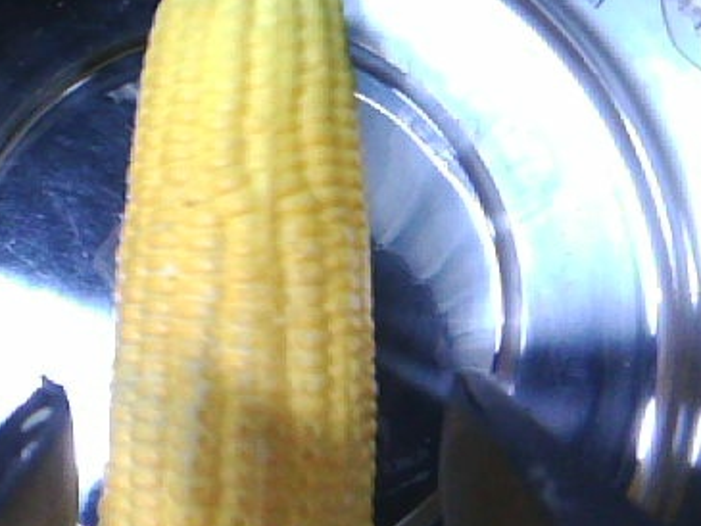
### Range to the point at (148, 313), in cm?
Approx. 13.9 centimeters

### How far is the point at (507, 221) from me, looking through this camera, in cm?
Approx. 19.6 centimeters

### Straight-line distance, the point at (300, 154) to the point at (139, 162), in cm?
Approx. 2.8 centimeters

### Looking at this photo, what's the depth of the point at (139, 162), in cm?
Approx. 15.2 centimeters

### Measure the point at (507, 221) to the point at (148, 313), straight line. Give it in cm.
Approx. 8.6 centimeters

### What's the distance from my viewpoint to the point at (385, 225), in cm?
Approx. 19.9 centimeters

